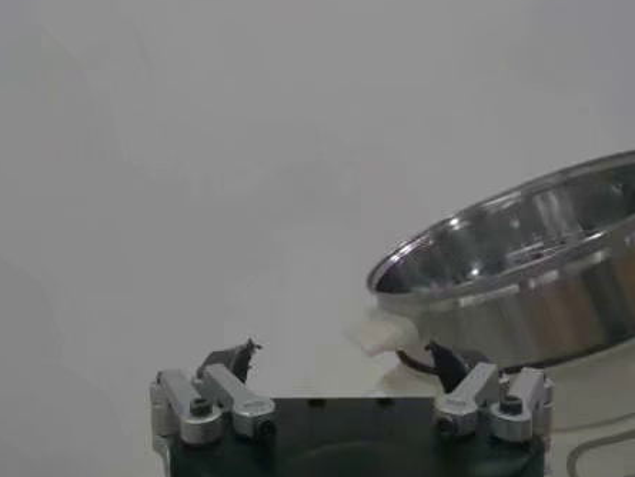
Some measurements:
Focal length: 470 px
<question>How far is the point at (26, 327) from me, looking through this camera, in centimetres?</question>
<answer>That's 63.0 cm.</answer>
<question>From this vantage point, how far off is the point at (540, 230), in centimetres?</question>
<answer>About 52.2 cm from the camera.</answer>
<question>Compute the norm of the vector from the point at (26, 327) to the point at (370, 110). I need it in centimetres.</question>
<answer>The distance is about 56.9 cm.</answer>
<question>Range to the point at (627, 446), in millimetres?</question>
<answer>Roughly 322 mm.</answer>
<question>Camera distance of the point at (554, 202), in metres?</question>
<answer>Around 0.515 m.</answer>
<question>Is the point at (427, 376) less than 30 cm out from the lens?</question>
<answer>no</answer>
